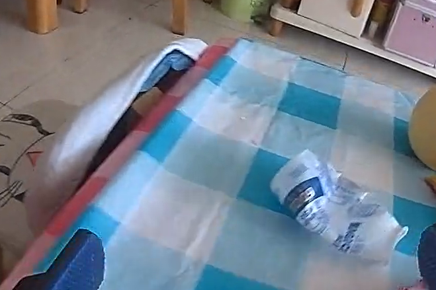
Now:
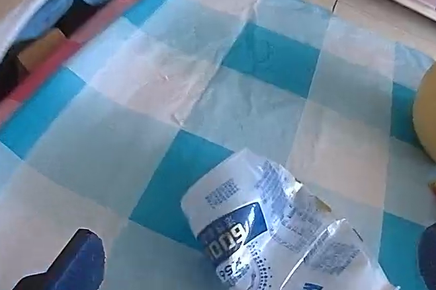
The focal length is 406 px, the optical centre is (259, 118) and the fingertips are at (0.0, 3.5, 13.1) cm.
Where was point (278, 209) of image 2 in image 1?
[328, 184]
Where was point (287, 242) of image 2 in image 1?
[336, 202]
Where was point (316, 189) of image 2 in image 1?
[349, 178]
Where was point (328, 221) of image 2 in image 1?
[359, 193]
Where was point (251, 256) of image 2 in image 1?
[317, 207]
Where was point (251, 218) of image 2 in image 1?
[315, 185]
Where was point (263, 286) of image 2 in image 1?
[326, 223]
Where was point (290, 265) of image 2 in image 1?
[340, 214]
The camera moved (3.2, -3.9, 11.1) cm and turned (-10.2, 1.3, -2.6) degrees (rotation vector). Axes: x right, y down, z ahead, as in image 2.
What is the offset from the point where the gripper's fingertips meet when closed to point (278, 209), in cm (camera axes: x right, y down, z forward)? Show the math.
Match in image 1: (328, 184)
Lens distortion: small
Corrected for the turn = (328, 184) rotated by (10.2, -1.3, 2.6) degrees = (316, 114)
Parallax in y = 114 − 209 = -95 px
Pixels from centre = 114 − 118 = -4 px
Depth = (focal length × move down − pixels from centre × move ahead) / parallax = (406 × (-3.9) − (-4) × 11.1) / (-95) = (-1583.4 − (-44.4)) / (-95) = -1539 / (-95) = 16.2 cm
Right of the camera = (x − centre x) × depth / focal length = (278 − 259) × 16.2 / 406 = 0.8 cm
Down from the camera = (y − centre y) × depth / focal length = (209 − 118) × 16.2 / 406 = 3.6 cm
From the fingertips = (right, down, depth) − fingertips = (0.8, 3.6, 16.2) − (0.0, 3.5, 13.1) = (0.8, 0.1, 3.1) cm
Would the fingertips close on that exact spot? no
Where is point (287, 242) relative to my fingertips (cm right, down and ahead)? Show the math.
Match in image 1: (336, 202)
Lens distortion: small
Corrected for the turn = (336, 202) rotated by (10.2, -1.3, 2.6) degrees = (323, 131)
Parallax in y = 131 − 242 = -111 px
Pixels from centre = 131 − 118 = 13 px
Depth = (focal length × move down − pixels from centre × move ahead) / parallax = (406 × (-3.9) − 13 × 11.1) / (-111) = (-1583.4 − 144.3) / (-111) = -1727.7 / (-111) = 15.6 cm
Right of the camera ≈ 1.1 cm
Down from the camera ≈ 4.9 cm
From the fingertips = (right, down, depth) − fingertips = (1.1, 4.9, 15.6) − (0.0, 3.5, 13.1) = (1.1, 1.4, 2.5) cm
Would the fingertips close on that exact spot? no
